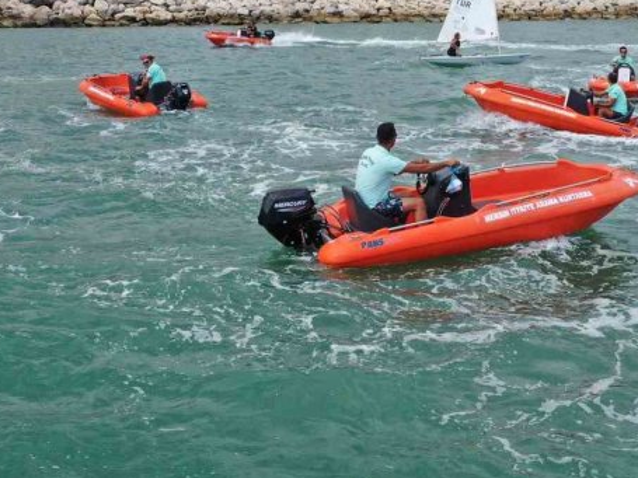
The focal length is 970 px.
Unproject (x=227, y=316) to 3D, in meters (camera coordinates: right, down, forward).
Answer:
(-0.95, 0.80, 10.22)

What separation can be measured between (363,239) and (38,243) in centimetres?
457

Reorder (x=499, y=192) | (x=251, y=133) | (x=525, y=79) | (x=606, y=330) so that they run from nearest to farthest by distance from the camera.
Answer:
(x=606, y=330)
(x=499, y=192)
(x=251, y=133)
(x=525, y=79)

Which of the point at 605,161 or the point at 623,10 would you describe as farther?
the point at 623,10

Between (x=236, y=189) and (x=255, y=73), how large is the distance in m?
17.9

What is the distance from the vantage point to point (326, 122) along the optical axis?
75.0 feet

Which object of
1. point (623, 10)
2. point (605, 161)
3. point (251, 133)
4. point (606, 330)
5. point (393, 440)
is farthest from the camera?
point (623, 10)

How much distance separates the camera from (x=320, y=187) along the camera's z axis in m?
15.9

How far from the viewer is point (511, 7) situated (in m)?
68.7

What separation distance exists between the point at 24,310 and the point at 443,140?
11.8m

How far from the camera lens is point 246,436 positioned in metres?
7.73

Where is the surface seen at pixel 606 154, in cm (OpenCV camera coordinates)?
(555, -162, 1857)

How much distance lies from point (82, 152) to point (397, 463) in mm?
13440

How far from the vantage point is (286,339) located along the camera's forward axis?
957 centimetres

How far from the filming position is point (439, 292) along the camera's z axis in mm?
10640

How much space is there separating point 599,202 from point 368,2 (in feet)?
185

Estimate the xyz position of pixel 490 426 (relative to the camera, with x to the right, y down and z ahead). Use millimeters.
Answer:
(1363, 1494, 7767)

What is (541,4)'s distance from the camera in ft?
227

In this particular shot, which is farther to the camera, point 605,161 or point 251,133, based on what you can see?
point 251,133

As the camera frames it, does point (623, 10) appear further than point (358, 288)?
Yes

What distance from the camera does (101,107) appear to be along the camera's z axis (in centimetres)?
2429

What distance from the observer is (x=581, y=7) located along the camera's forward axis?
6937cm

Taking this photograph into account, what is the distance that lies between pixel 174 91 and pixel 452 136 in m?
7.01
